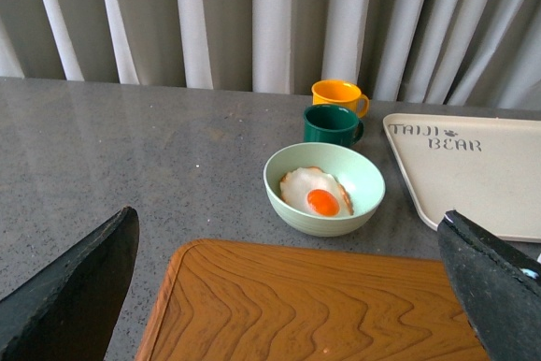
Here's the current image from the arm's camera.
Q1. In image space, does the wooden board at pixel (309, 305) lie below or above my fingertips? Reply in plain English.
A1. In the shot, the wooden board at pixel (309, 305) is below the fingertips.

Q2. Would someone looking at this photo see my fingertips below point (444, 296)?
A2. No.

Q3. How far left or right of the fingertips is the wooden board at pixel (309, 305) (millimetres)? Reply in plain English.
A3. The lateral move that lines the hand up with the wooden board at pixel (309, 305) is 41 millimetres right.

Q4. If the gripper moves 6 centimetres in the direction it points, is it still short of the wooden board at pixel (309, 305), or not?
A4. Yes

